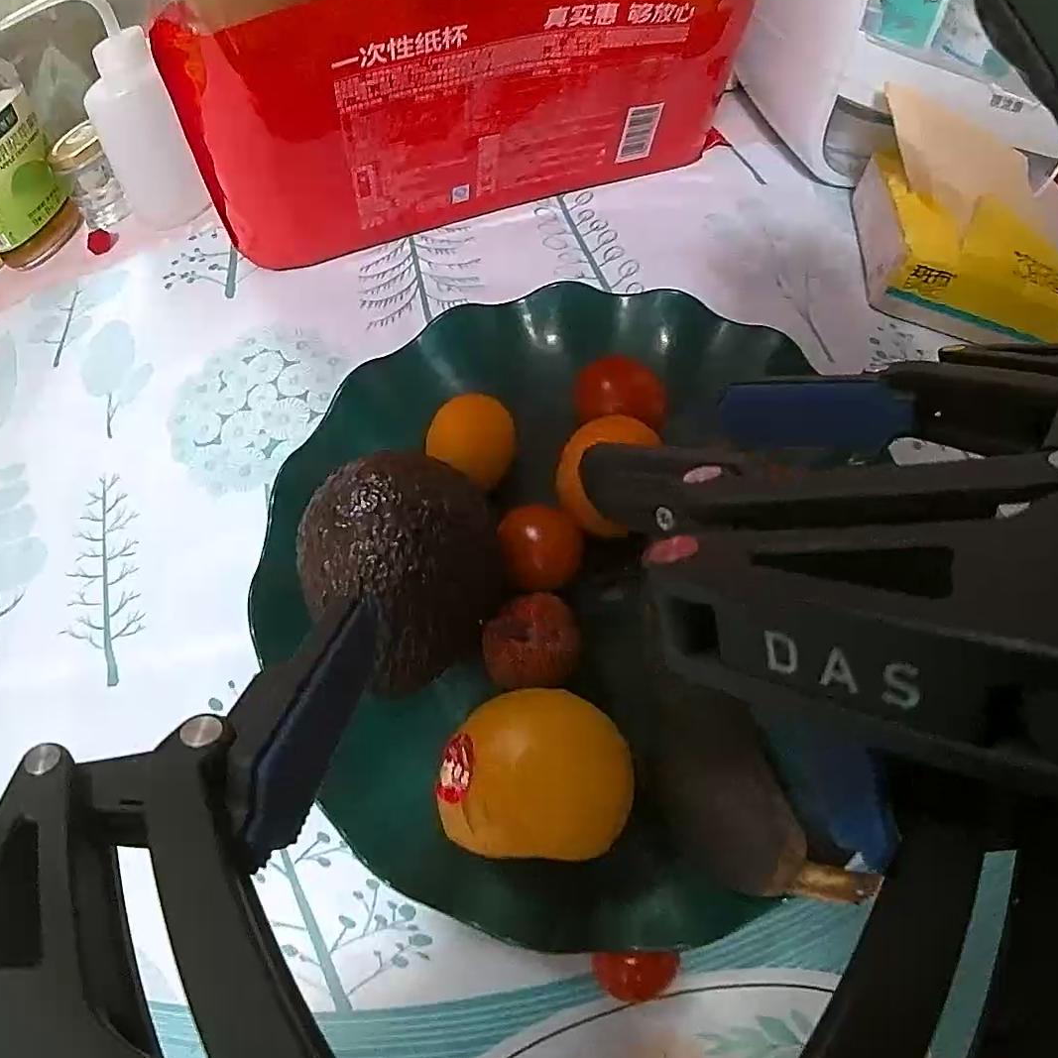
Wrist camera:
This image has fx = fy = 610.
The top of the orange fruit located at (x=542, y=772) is 2.0 inches above the table.
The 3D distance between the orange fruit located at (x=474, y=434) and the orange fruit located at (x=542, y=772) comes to 4.4 inches.
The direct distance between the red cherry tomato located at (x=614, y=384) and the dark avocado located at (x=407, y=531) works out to 3.7 inches.
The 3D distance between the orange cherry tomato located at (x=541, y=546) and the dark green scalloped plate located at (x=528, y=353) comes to 3.4 inches.
